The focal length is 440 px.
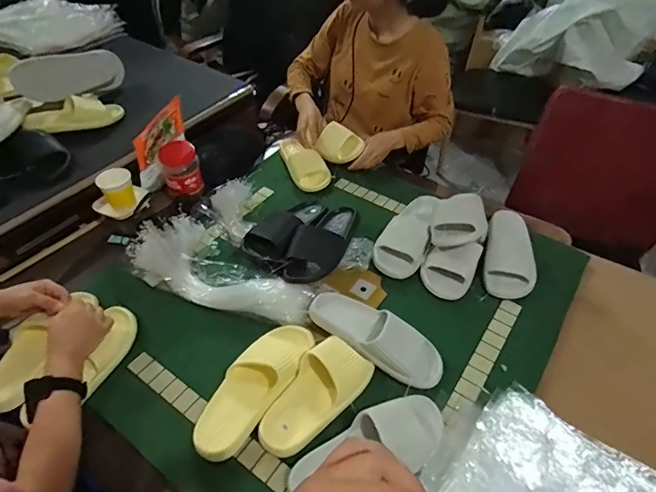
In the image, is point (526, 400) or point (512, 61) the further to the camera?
point (512, 61)

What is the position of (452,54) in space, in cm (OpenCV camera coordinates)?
(58.8, -90.1, 207.5)

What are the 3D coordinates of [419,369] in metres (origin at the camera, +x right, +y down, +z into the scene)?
(0.158, 0.214, 0.761)

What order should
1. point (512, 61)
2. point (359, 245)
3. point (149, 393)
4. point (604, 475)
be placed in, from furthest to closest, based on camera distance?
point (512, 61) → point (359, 245) → point (149, 393) → point (604, 475)

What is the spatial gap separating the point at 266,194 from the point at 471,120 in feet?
5.469

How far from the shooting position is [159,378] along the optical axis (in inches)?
30.41

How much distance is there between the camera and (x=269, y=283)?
87.0 centimetres

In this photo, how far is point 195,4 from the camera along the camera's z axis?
2414 mm

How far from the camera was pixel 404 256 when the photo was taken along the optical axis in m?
0.938

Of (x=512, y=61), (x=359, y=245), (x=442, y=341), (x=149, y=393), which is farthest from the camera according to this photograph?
(x=512, y=61)

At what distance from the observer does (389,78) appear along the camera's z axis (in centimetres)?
122.6

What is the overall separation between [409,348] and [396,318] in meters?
0.058

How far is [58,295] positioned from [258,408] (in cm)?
40.8

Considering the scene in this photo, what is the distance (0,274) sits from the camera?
2.946 feet

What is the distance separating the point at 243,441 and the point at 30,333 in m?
0.444

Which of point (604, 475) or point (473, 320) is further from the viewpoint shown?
point (473, 320)

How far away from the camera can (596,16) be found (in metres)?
1.636

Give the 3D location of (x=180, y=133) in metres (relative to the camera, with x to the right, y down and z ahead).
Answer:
(-0.364, -0.277, 1.086)

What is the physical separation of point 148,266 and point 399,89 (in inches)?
31.15

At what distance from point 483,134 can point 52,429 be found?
2.299 meters

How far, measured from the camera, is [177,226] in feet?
3.154

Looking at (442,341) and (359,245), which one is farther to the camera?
(359,245)

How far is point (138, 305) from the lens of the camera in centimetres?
89.9
